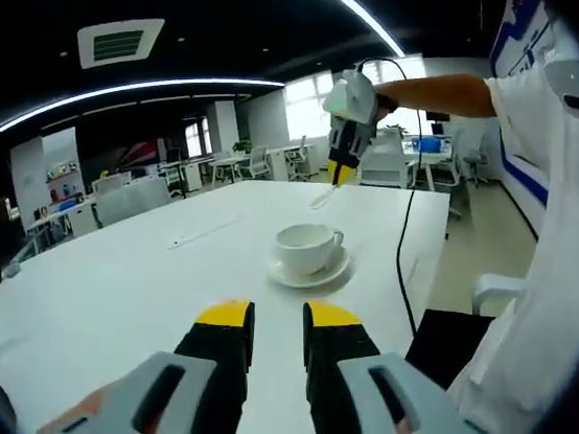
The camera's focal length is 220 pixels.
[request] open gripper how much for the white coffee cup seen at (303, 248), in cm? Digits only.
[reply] 9.9
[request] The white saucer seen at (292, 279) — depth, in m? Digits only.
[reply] 0.346
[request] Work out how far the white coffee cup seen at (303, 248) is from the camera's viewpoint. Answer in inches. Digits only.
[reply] 12.7
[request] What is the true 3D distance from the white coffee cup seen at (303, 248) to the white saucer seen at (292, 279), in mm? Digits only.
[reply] 64
